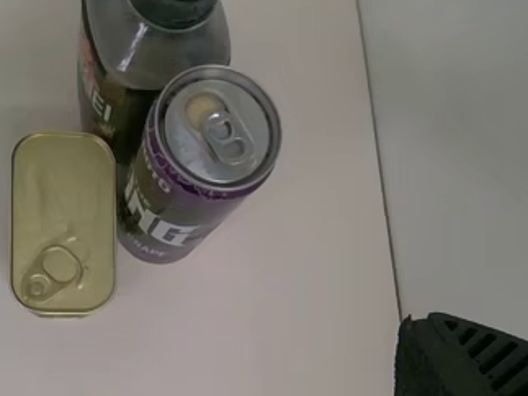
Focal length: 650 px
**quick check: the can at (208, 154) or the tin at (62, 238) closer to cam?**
the can

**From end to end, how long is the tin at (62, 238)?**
9.9 centimetres

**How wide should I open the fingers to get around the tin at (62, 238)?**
5.4 centimetres

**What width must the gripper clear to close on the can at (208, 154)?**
5.3 centimetres

